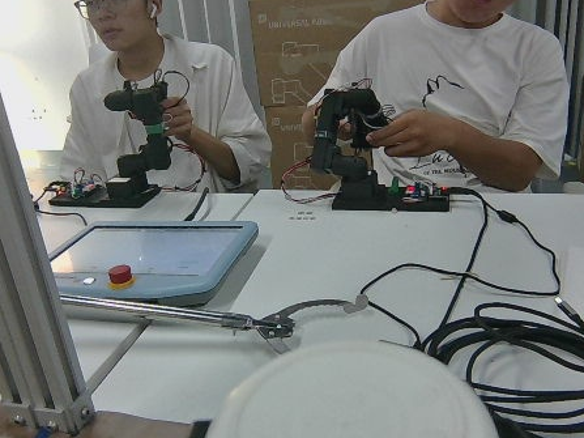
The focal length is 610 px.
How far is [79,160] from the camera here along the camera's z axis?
4.976 feet

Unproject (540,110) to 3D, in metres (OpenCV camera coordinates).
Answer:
(0.532, -0.233, 1.296)

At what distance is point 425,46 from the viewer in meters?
1.38

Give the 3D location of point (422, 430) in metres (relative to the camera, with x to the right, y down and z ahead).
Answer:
(0.025, 0.041, 0.116)

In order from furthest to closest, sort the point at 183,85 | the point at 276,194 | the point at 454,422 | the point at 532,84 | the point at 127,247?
the point at 183,85, the point at 532,84, the point at 276,194, the point at 127,247, the point at 454,422

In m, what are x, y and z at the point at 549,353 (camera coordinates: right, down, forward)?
(0.267, 0.140, 0.622)

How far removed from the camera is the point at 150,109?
1121mm

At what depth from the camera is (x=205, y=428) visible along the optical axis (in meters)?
0.14

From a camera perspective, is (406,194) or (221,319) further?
(406,194)

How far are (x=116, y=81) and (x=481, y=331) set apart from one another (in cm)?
111.2

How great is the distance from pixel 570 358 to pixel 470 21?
91.5 centimetres

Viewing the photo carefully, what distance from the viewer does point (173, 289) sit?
2.537 ft

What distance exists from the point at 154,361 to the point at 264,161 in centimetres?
88.2

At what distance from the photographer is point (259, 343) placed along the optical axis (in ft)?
2.33

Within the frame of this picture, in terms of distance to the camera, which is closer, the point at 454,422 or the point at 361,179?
the point at 454,422

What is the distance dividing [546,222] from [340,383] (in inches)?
34.60

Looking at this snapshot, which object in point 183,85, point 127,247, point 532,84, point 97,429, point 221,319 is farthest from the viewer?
point 183,85

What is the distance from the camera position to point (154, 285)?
78.7 centimetres

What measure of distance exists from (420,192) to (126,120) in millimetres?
754

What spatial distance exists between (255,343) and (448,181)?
2.324 feet

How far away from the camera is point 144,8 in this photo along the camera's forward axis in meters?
1.40

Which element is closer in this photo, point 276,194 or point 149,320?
point 149,320

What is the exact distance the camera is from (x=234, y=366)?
2.210ft
